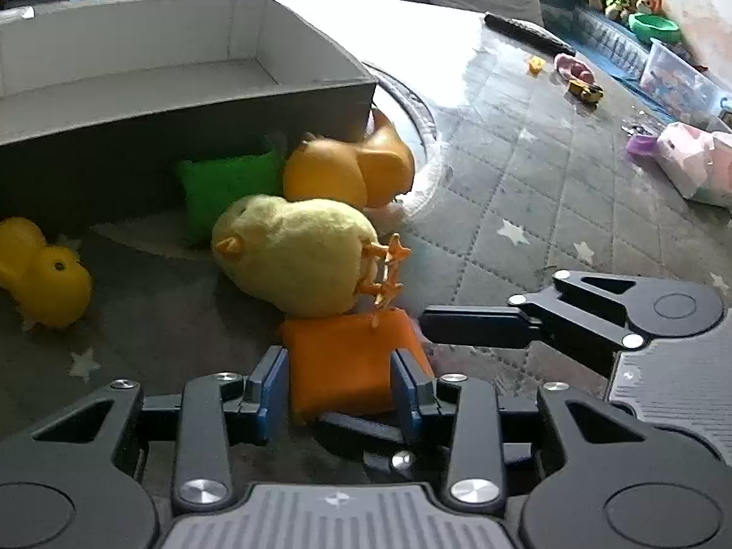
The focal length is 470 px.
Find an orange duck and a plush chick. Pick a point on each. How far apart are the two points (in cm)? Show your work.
Orange duck: at (353, 171), depth ≈ 23.7 cm
Plush chick: at (296, 262), depth ≈ 19.0 cm
Difference across the image ≈ 5.1 cm
Depth difference = 23.7 - 19.0 = 4.7 cm
Distance = √(difference across the image² + depth difference²) = √(5.1² + 4.7²) = 6.9 cm
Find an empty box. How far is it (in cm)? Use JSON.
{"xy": [136, 136], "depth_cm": 20.9}
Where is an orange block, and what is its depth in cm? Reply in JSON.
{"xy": [346, 365], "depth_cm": 18.5}
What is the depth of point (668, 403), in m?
0.11
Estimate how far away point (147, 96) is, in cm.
33.3
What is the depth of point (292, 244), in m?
0.19
